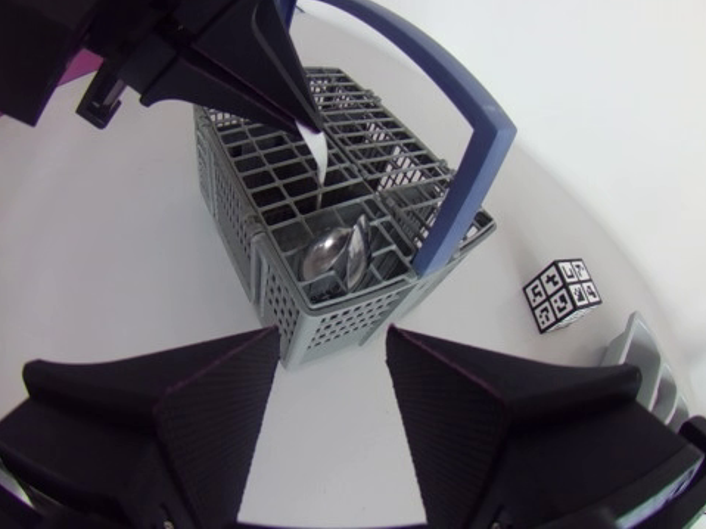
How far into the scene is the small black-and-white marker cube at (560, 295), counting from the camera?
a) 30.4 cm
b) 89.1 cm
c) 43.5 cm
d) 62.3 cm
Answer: a
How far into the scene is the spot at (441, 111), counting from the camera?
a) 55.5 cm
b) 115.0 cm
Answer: a
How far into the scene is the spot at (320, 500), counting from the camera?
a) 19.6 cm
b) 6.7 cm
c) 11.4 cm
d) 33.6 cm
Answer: a
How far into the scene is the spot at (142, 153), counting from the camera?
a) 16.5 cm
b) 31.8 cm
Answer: b
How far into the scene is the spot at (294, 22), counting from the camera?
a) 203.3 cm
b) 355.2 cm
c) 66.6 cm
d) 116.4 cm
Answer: c
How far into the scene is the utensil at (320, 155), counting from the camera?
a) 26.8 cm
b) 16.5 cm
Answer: b
